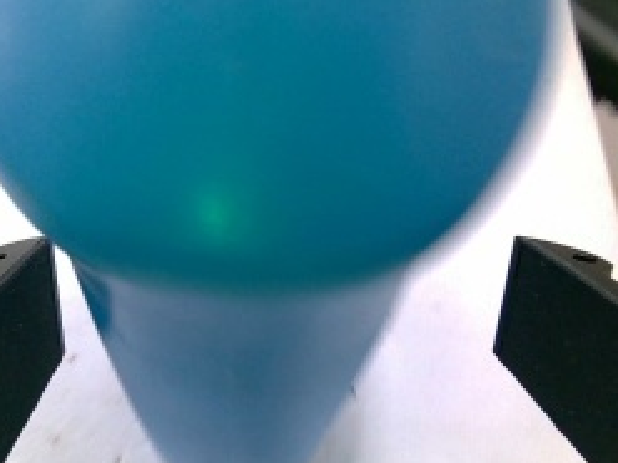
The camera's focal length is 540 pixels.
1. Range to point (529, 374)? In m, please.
0.101 m
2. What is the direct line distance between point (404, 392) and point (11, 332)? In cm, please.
14.5 cm
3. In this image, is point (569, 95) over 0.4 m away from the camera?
No
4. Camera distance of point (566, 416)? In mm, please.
92 mm
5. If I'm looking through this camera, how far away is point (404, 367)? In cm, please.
19.8 cm
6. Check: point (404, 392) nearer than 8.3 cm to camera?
No
